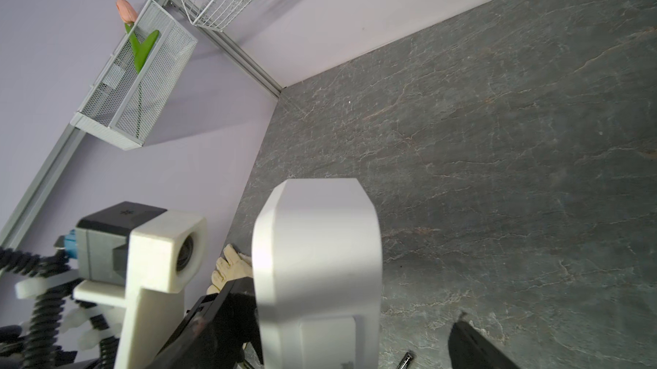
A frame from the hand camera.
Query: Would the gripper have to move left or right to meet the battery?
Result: Right.
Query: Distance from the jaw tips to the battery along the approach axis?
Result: 5.1in.
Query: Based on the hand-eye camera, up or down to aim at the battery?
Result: Down.
